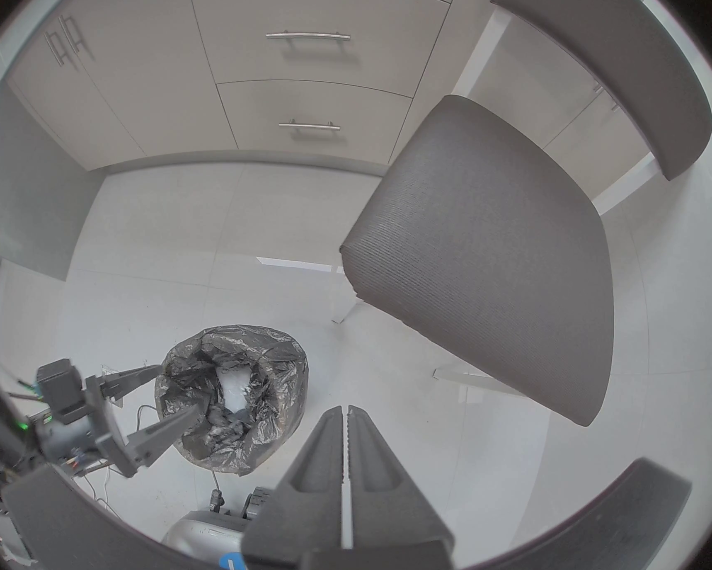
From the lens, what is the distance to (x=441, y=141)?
195 millimetres

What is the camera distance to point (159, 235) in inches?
21.05

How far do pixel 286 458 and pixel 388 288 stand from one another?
59.1 centimetres

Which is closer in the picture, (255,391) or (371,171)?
(255,391)

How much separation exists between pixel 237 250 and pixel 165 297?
0.271 metres

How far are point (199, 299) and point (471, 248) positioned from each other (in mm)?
648

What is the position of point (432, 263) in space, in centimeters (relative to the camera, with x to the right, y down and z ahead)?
(5.3, -1.5, 14.5)

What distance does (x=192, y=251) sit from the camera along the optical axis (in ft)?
1.791

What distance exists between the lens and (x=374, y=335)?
0.580m

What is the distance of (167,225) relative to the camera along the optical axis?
54.8cm

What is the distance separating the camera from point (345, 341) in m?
0.563

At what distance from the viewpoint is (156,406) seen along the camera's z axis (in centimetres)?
23.3

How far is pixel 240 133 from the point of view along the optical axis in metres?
0.476

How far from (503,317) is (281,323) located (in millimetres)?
514

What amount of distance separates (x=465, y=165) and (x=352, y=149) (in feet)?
1.508

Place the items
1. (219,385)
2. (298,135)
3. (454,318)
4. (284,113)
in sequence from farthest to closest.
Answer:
(298,135) > (284,113) > (219,385) > (454,318)

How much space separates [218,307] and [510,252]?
24.98 inches

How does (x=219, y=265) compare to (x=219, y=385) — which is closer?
(x=219, y=385)

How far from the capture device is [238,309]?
1.747 feet

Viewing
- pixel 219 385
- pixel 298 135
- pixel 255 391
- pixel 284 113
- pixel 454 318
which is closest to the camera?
pixel 454 318

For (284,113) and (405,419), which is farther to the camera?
(405,419)

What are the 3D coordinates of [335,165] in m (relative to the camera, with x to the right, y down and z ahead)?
(-0.065, -0.408, 0.678)

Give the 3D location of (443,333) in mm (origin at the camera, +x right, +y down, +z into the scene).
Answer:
(62, 33, 143)
